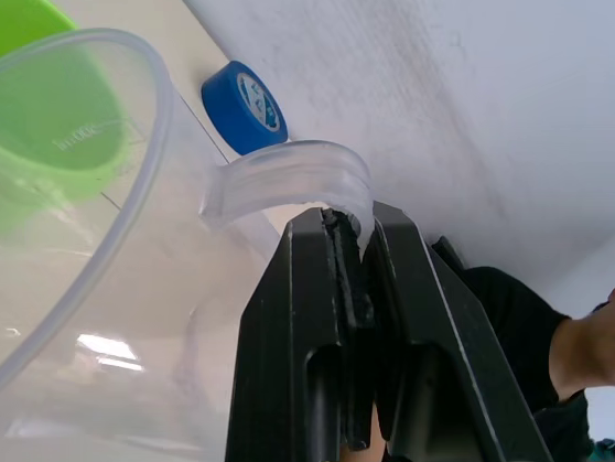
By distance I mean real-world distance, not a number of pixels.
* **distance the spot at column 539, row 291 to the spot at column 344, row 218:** 98.8 centimeters.
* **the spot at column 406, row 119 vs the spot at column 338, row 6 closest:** The spot at column 338, row 6.
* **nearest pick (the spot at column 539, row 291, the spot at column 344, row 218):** The spot at column 344, row 218.
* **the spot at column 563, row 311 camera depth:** 95.3 centimeters.
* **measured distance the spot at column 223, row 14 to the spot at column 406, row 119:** 31.9 centimeters.
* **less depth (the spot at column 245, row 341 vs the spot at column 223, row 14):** The spot at column 245, row 341.
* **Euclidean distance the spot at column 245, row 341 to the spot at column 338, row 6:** 63.3 centimeters.
